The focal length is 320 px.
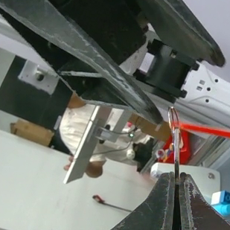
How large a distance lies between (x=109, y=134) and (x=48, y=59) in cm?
108.9

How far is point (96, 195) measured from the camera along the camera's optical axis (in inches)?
112.25

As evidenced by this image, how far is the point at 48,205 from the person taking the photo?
268.0 centimetres

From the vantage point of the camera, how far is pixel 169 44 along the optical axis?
0.193m

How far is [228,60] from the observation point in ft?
2.517

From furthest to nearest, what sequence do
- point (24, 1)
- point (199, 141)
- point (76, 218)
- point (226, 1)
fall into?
1. point (76, 218)
2. point (199, 141)
3. point (226, 1)
4. point (24, 1)

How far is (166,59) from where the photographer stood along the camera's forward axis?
504 mm

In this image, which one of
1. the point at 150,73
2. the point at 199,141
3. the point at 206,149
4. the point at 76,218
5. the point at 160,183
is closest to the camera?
the point at 160,183

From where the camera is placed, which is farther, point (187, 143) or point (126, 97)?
point (187, 143)

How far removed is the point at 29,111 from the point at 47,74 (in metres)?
0.142

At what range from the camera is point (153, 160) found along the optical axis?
64.23 inches

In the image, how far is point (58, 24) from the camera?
0.536 ft

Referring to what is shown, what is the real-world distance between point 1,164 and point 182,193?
2862 mm

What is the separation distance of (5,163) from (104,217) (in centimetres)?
91.1

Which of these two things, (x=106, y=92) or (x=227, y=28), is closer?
(x=106, y=92)

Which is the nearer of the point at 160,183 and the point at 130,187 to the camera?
the point at 160,183

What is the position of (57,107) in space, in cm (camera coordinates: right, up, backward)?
(-19.6, 2.4, -120.7)

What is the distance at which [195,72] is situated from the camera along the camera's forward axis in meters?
0.509

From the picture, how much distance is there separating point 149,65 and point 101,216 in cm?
241.9

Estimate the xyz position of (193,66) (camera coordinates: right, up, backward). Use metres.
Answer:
(0.124, 0.076, -0.499)

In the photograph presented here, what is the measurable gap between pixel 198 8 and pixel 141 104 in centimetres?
61.4

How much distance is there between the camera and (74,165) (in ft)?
4.310

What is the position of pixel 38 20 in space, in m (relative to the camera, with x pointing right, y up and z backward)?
(-0.035, 0.044, -0.166)
